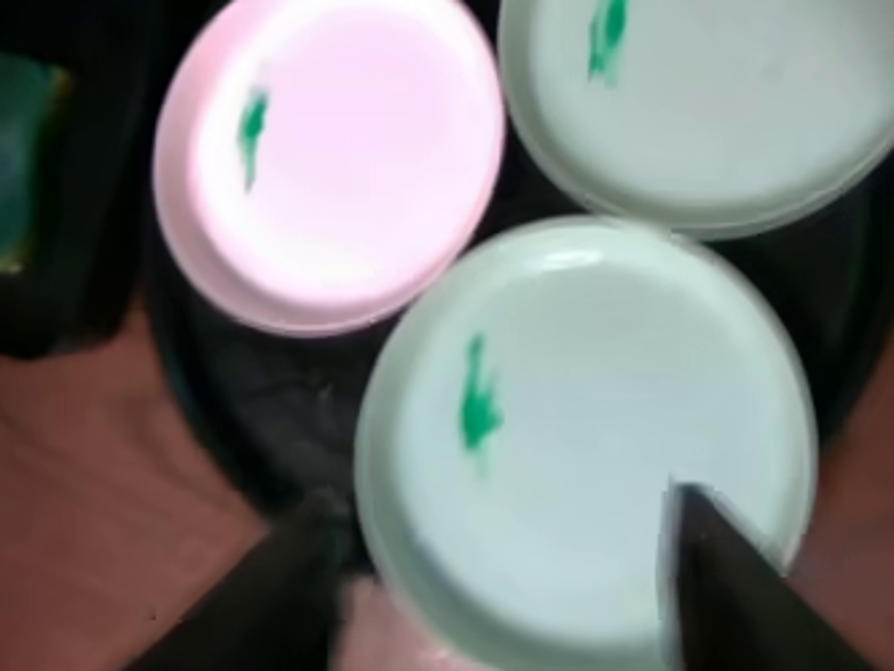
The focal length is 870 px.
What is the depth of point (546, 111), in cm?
39.4
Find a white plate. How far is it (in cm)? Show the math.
Pixel: (591, 328)
Endpoints: (411, 610), (749, 287)
Size in the image = sqrt((749 - 411)**2 + (610 - 287)**2) = 468 px
Real size ~ 18.7 cm
Distance = focal length * real size / size in the image = 870 * 18.7 / 468 = 34.8 cm
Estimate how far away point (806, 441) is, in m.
0.32
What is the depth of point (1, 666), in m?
0.45
